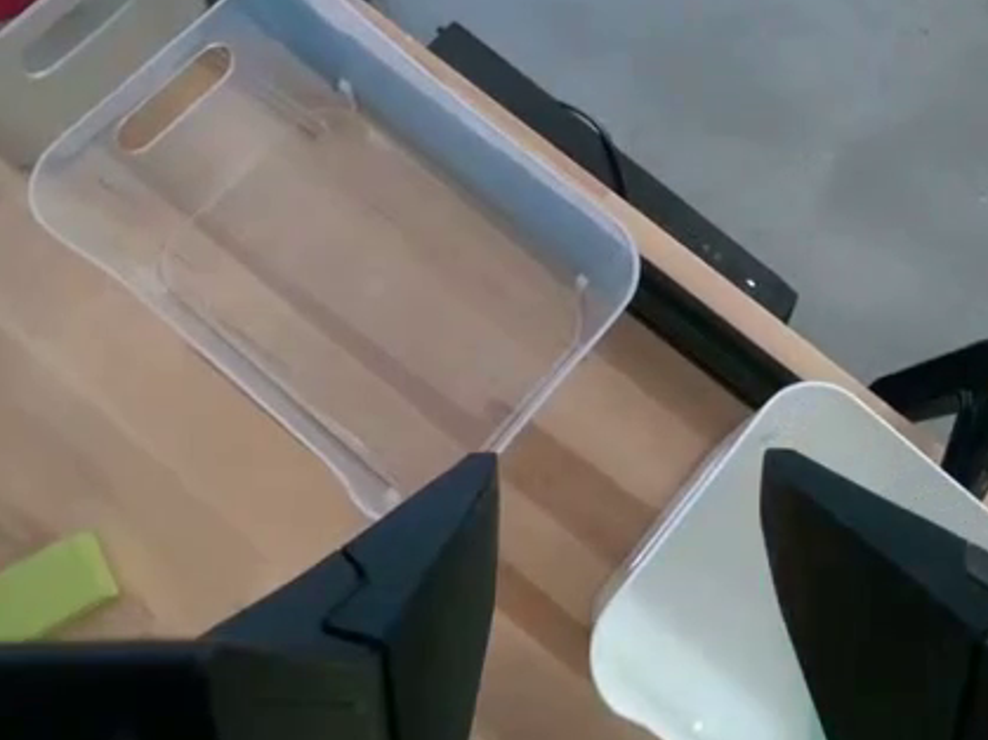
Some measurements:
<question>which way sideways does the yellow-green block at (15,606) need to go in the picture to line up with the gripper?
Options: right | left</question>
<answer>right</answer>
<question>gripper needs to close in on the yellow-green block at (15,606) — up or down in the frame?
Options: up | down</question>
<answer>down</answer>
